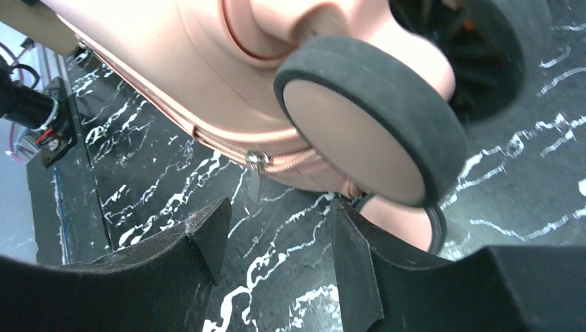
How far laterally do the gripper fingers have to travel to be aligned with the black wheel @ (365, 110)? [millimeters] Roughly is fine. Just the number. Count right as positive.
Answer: 22
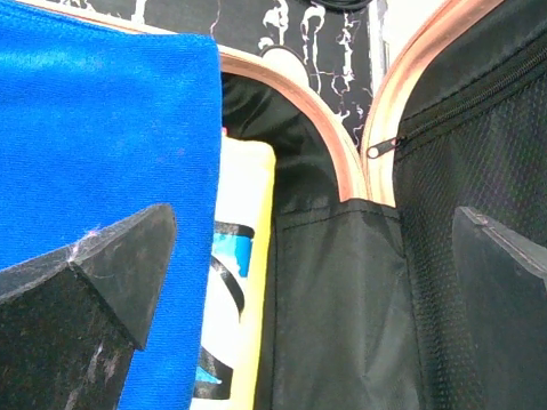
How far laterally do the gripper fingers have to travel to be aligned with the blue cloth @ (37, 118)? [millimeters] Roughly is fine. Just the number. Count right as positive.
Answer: -126
